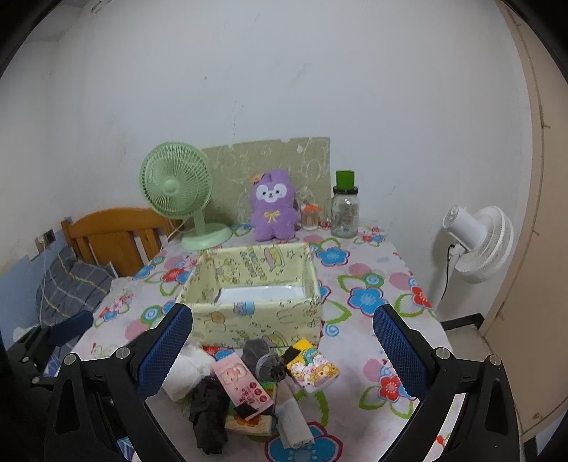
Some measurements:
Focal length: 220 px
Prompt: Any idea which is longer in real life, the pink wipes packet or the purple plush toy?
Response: the purple plush toy

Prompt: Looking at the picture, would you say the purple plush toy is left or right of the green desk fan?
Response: right

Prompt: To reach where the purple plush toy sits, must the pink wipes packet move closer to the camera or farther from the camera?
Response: farther

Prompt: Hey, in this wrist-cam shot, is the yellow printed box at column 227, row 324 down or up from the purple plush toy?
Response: down

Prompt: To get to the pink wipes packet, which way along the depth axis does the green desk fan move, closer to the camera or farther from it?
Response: closer

